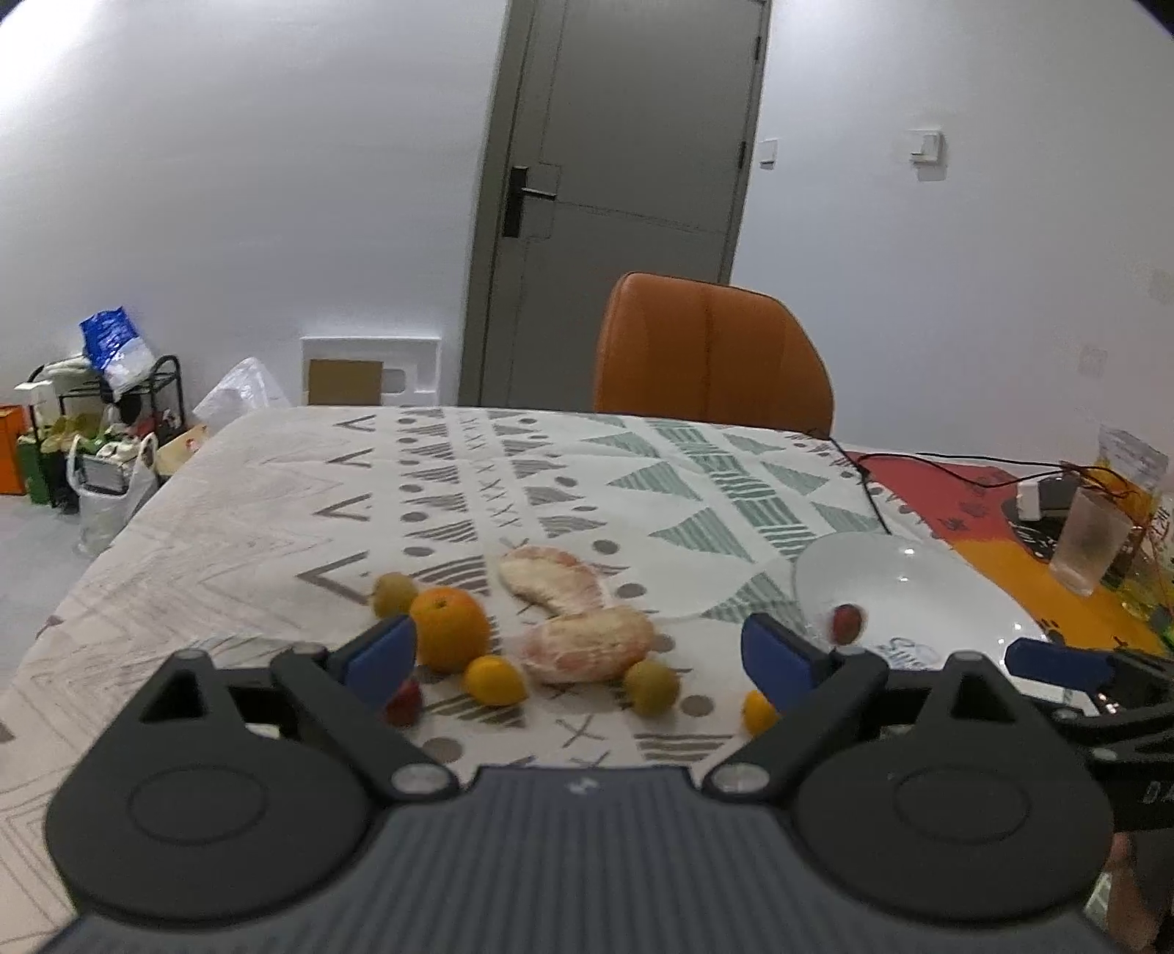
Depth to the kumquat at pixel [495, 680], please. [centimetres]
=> roughly 22.7cm
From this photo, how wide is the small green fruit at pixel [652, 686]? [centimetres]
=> roughly 2.7cm
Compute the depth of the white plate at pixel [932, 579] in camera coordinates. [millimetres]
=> roughly 338mm
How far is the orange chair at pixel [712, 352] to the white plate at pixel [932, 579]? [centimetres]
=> roughly 63.8cm
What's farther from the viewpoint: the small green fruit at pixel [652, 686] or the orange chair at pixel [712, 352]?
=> the orange chair
